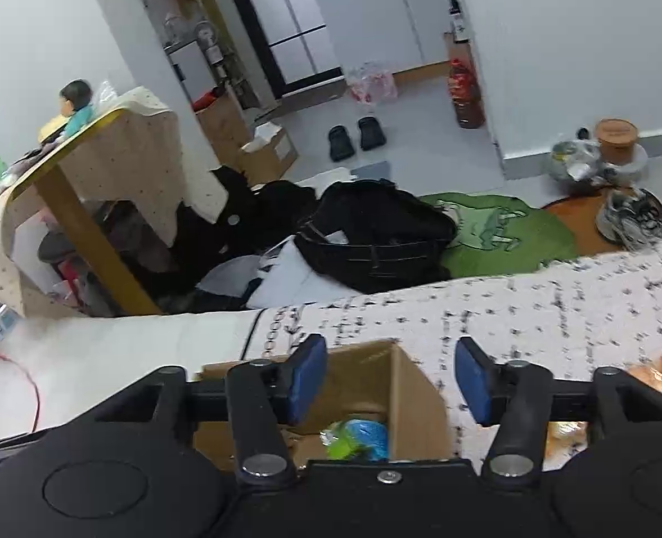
Could you check if the spot at pixel <61, 84> is closer to the camera than 2 feet?

No.

What depth does the camera see the spot at pixel <286, 14> at? (in feet) Just the number.

8.4

What's the camera depth reading for the spot at pixel <334, 18>? (in feet) Just the number.

6.8

Is it the spot at pixel <400, 108> or the spot at pixel <426, 333> that's farther from the camera?

spot at pixel <400, 108>

Camera distance of the spot at pixel <360, 110>? (in feet) Just the number.

7.1

Distance of the spot at pixel <246, 171> from the lens? (in feet) Just the number.

5.8

